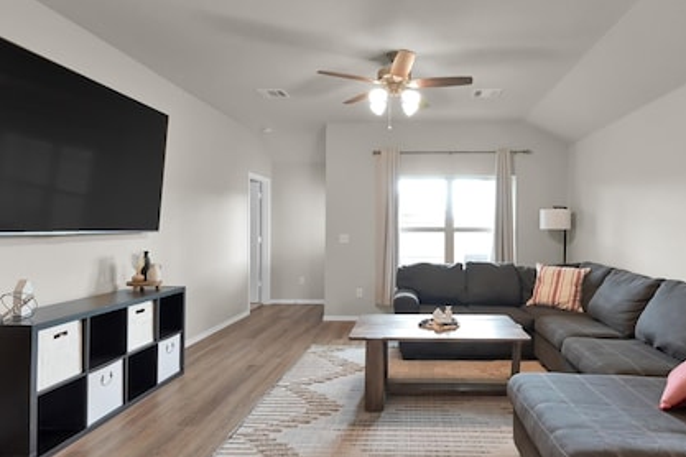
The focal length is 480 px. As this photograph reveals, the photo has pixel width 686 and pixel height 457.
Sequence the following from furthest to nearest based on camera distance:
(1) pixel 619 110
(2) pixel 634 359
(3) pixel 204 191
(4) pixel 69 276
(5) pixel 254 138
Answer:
(5) pixel 254 138 > (3) pixel 204 191 > (1) pixel 619 110 > (4) pixel 69 276 > (2) pixel 634 359

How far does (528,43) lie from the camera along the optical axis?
3453mm

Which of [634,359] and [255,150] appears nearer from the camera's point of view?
[634,359]

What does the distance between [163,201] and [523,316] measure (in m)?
3.48

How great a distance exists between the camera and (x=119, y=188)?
3.81 meters

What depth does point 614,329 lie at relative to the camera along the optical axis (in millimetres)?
3522

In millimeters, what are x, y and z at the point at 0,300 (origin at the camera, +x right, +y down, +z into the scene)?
(-1850, 394, 2927)

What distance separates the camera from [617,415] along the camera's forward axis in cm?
189

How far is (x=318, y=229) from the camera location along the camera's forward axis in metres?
7.85

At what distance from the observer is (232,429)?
306cm

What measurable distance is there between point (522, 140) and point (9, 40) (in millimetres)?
5214

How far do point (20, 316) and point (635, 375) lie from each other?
3.38 meters

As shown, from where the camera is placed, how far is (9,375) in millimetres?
2672

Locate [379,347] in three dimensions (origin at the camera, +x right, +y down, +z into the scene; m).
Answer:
(0.26, 0.82, 3.28)

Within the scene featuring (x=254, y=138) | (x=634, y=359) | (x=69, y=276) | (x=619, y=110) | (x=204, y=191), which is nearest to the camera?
(x=634, y=359)

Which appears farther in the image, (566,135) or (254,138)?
(254,138)

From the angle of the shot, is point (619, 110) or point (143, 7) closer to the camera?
point (143, 7)

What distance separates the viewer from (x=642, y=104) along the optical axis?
403cm

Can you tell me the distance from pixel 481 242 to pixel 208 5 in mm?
4413

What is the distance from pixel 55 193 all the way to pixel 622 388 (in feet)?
11.2

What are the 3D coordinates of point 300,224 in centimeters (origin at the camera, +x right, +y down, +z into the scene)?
(-64, -7, 788)

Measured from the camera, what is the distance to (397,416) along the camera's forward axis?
3.15 metres

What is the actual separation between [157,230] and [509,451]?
3328 millimetres
